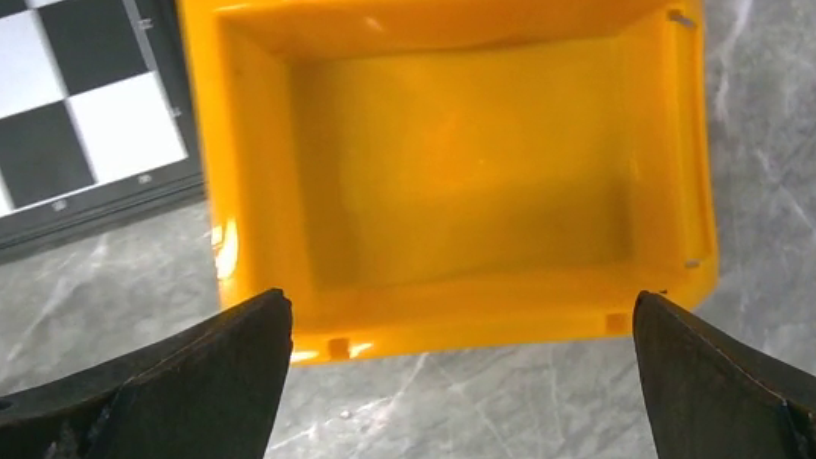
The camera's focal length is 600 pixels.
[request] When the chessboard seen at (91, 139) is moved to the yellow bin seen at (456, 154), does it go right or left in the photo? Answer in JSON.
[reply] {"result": "right"}
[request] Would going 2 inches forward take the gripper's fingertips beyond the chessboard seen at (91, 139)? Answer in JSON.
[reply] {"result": false}
